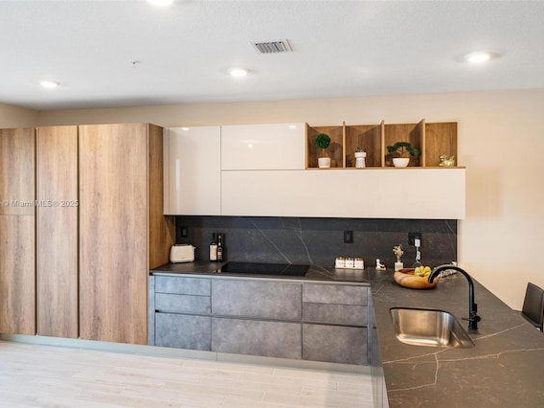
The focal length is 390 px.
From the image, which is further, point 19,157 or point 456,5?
point 19,157

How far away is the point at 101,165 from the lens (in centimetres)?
363

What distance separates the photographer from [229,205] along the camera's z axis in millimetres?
3685

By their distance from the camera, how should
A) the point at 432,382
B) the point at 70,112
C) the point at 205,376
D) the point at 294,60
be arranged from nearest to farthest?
1. the point at 432,382
2. the point at 294,60
3. the point at 205,376
4. the point at 70,112

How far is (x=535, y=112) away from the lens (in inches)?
136

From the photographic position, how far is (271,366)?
3.43 m

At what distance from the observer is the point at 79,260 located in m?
3.69

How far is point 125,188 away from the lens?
3.58 meters

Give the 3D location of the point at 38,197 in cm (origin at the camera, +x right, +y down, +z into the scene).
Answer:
(-227, -6, 377)

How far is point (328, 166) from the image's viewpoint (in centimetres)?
358

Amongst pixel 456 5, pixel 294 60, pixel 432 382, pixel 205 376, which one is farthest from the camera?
pixel 205 376

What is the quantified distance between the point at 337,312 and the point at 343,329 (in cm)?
15

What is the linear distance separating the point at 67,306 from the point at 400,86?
3.66 metres

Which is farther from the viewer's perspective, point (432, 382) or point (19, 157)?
point (19, 157)

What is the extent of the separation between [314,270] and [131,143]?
2.04m

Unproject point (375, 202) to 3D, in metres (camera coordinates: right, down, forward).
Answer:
(0.90, -0.01, 3.44)

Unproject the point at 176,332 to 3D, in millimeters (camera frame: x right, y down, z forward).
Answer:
(-863, 1165, 3533)

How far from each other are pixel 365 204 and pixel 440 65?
1231mm

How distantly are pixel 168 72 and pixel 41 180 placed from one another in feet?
5.95

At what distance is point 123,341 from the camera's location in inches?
143

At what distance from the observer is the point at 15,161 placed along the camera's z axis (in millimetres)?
3797

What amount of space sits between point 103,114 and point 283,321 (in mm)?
2883

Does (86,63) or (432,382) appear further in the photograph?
(86,63)
